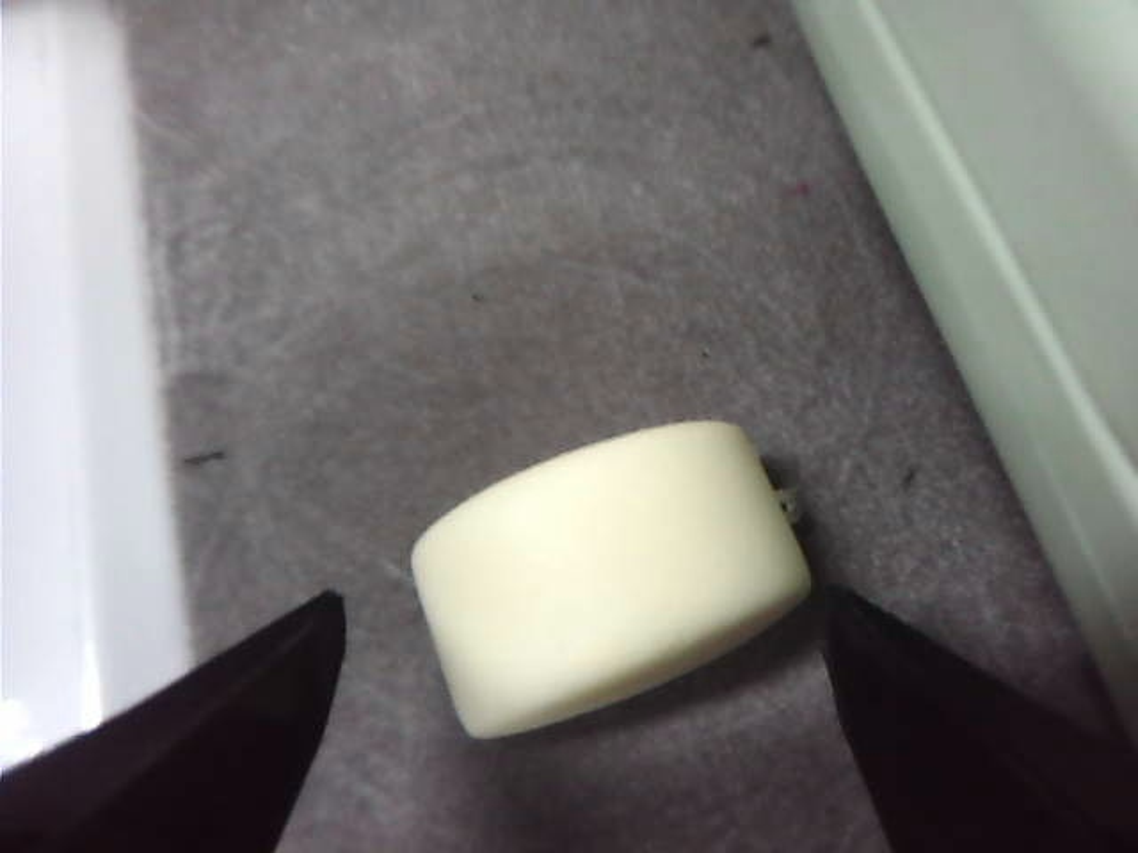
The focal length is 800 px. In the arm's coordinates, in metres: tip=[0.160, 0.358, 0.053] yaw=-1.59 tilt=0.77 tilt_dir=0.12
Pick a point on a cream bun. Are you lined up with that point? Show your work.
Cream bun: at (616, 578)
Spot straight below the gripper: (589, 616)
Error right in the picture ≈ 0.005 m
Error up in the picture ≈ 0.004 m
Picture right, in the arm's axes = (cos(yaw), sin(yaw)) = (cos(-1.59), sin(-1.59)) = (-0.019, -1.000)
Picture up, in the arm's axes = (-sin(yaw), cos(yaw)) = (1.000, -0.019)
Move = error right × picture right + error up × picture up = 0.005 × (-0.019, -1.000) + 0.004 × (1.000, -0.019) = (0.004, -0.005) m
Target = tip + move = (0.160, 0.358) + (0.004, -0.005) = (0.164, 0.353) m
Distance to move = √(0.004² + (-0.005)²) = 0.006 m
Lined up (within 0.02 m)? 0.006 < 0.02, so yes
